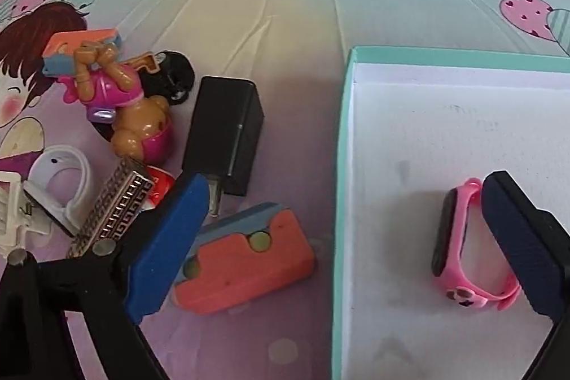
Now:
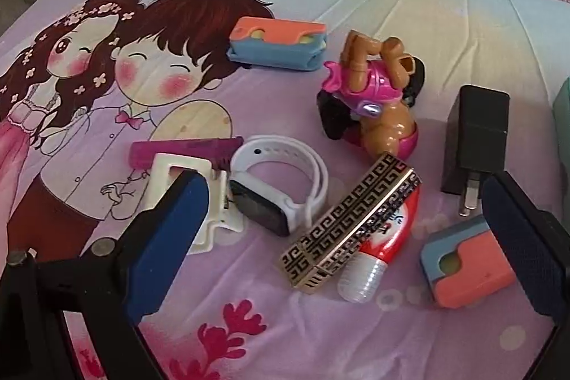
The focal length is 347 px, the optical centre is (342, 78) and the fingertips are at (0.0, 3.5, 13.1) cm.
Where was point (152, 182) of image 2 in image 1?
out of view
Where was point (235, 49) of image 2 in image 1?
[47, 66]
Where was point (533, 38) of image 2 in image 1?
[342, 7]
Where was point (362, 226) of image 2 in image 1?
[102, 227]
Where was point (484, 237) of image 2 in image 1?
[226, 242]
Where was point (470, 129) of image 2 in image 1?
[197, 126]
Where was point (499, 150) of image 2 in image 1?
[228, 147]
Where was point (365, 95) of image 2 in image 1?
[96, 102]
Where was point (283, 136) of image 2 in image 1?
[68, 145]
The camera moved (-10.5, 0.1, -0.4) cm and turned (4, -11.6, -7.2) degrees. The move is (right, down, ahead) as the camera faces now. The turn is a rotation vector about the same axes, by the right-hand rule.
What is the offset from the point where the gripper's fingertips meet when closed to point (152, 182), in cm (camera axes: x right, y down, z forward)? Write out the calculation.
In image 1: out of view, so can't triangulate
Depth by eye ≈ 15.7 cm
Right of the camera ≈ -10.0 cm
Down from the camera ≈ 5.5 cm
From the fingertips = (right, down, depth) - fingertips = (-10.0, 5.5, 15.7) - (0.0, 3.5, 13.1) = (-10.0, 2.0, 2.6) cm
Between the fingers? no
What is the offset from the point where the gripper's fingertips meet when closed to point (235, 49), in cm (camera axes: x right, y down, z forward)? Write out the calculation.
In image 1: (47, 66)
Lens distortion: too large to triangulate
Depth by eye ≈ 24.2 cm
Right of the camera ≈ -7.8 cm
Down from the camera ≈ -2.1 cm
From the fingertips = (right, down, depth) - fingertips = (-7.8, -2.1, 24.2) - (0.0, 3.5, 13.1) = (-7.8, -5.6, 11.1) cm
Between the fingers? no
